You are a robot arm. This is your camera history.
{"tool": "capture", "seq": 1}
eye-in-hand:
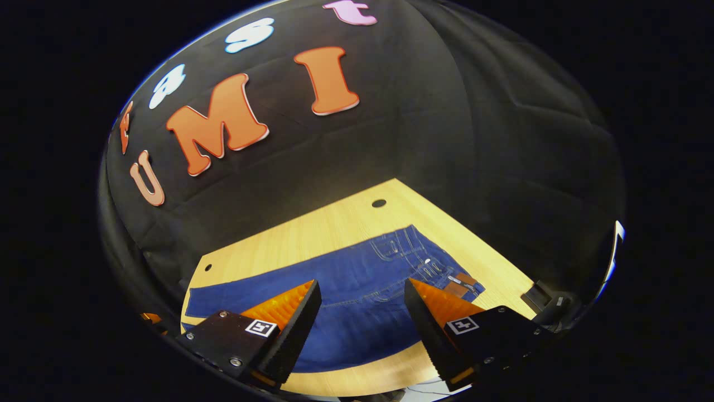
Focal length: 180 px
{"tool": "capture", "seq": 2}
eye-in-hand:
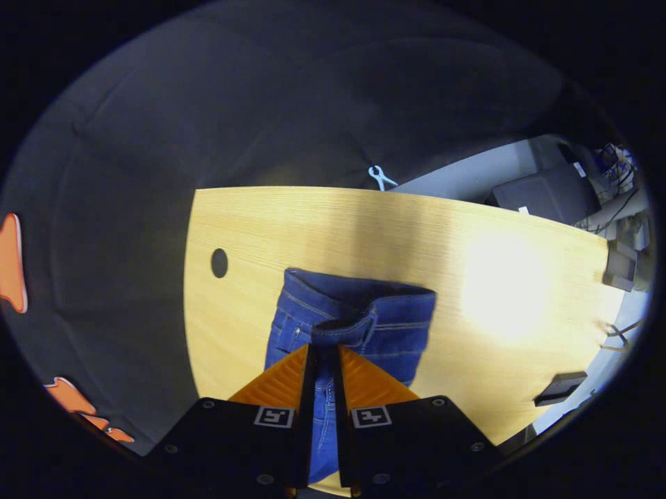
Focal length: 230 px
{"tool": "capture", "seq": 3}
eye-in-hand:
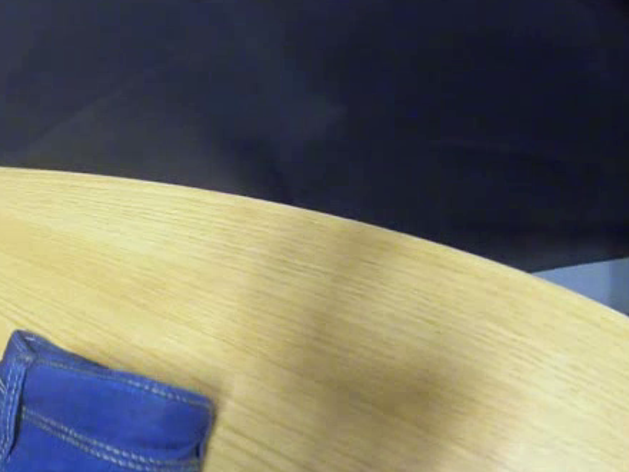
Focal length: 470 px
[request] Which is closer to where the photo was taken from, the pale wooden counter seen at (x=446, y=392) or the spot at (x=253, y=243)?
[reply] pale wooden counter seen at (x=446, y=392)
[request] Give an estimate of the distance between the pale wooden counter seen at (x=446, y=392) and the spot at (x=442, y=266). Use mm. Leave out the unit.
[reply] 61
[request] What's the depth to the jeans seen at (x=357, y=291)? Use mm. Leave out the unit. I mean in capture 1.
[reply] 349
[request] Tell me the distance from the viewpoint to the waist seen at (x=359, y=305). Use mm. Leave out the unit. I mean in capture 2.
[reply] 241
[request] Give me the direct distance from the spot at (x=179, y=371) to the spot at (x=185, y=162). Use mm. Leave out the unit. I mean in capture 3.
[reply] 475
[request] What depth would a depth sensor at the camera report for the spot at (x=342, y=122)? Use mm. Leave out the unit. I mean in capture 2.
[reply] 526
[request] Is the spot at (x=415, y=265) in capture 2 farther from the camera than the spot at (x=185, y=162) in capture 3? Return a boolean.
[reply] False
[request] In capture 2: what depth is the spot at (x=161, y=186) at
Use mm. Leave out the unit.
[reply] 350
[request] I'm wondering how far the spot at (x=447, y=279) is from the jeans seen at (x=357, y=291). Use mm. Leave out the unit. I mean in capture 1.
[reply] 190
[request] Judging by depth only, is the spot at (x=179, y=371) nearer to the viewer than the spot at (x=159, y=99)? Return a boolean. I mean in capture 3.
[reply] True
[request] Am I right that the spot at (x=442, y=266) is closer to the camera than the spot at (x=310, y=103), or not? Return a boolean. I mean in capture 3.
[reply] True
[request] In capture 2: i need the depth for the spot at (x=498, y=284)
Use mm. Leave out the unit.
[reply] 176
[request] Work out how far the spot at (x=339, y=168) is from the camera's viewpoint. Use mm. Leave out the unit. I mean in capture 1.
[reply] 662
